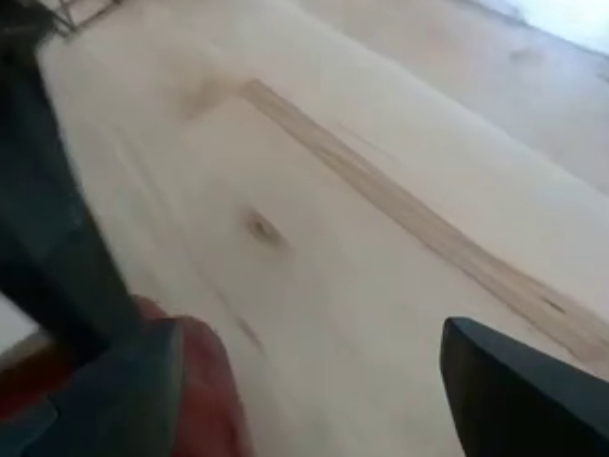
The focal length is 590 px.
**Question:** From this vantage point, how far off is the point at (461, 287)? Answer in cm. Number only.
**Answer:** 19.1

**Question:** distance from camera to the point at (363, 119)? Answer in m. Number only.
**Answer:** 0.240

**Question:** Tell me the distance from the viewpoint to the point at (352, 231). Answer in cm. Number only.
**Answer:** 21.0

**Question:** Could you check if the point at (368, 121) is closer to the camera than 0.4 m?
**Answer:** yes

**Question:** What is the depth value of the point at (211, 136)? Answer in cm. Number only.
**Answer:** 24.8

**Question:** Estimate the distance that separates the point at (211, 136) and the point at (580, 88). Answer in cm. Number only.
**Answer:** 14.4

